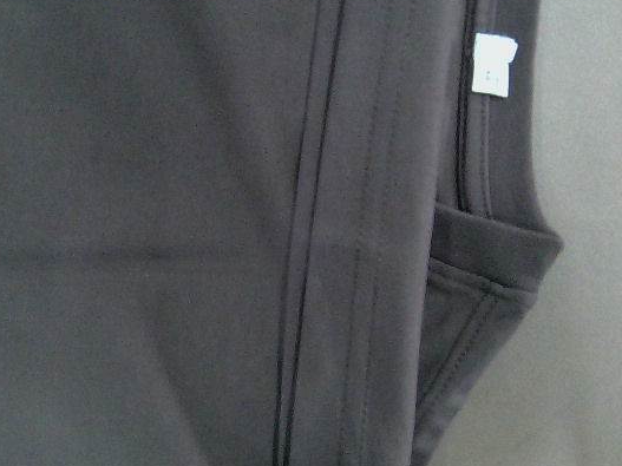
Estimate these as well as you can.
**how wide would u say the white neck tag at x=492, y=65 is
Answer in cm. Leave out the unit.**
1.2

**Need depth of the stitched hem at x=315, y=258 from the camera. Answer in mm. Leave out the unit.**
169

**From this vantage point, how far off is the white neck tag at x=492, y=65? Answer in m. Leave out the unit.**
0.173

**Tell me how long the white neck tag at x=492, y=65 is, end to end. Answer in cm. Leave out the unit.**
2.0

